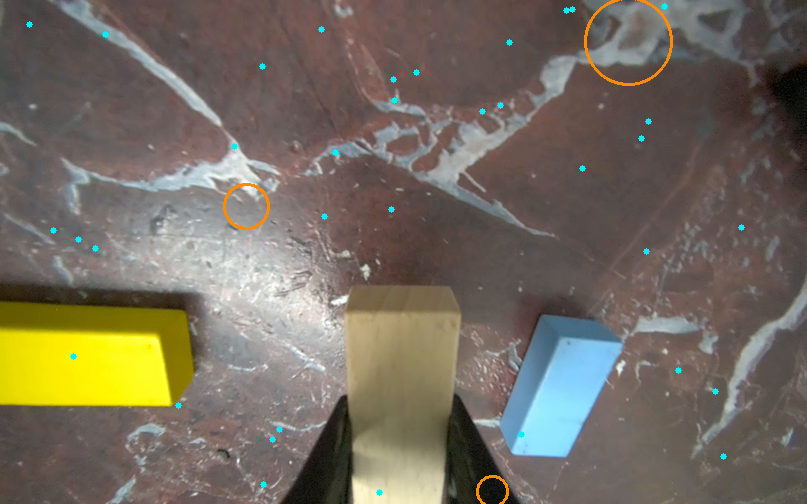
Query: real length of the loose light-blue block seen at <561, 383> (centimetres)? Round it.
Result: 6 cm
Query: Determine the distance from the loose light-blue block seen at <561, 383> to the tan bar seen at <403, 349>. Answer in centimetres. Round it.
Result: 8 cm
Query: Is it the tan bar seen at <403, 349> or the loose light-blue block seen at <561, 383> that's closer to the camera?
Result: The tan bar
